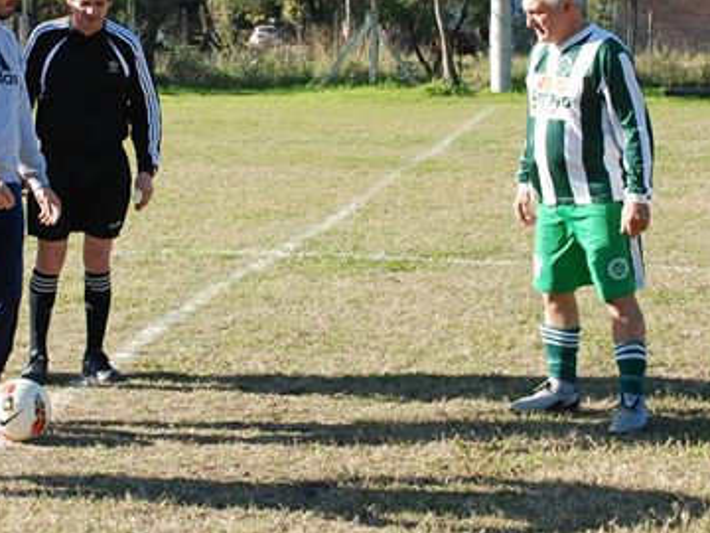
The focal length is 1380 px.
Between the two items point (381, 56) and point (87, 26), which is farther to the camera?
point (381, 56)

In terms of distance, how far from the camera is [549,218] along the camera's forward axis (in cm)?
616

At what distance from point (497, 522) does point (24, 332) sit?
12.9ft

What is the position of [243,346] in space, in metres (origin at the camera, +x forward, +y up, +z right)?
(7.36, -0.43, -0.60)

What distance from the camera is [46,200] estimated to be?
18.7 feet

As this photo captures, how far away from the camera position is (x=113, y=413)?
606 centimetres

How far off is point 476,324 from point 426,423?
81.9 inches

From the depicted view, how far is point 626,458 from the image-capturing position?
550cm

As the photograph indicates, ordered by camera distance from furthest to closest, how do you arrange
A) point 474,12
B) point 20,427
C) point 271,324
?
point 474,12 > point 271,324 > point 20,427

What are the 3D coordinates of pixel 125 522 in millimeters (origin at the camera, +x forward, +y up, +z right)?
(4642, -862, -776)

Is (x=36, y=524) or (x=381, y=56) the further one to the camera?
(x=381, y=56)

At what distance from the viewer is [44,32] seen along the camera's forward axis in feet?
21.4

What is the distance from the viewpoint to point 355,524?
4670mm

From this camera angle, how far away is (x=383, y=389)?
6.54m

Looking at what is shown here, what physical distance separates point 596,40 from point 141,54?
2.25 m

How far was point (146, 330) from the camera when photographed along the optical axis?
772cm

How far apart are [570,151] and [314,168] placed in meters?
10.8

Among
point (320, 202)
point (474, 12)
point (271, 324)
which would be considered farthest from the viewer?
point (474, 12)

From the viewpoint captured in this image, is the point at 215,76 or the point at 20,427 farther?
the point at 215,76

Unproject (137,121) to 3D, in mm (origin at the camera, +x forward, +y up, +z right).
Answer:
(6785, 721, -1084)

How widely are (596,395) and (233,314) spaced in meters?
2.44

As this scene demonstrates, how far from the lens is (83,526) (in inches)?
181

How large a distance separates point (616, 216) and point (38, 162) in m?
2.49
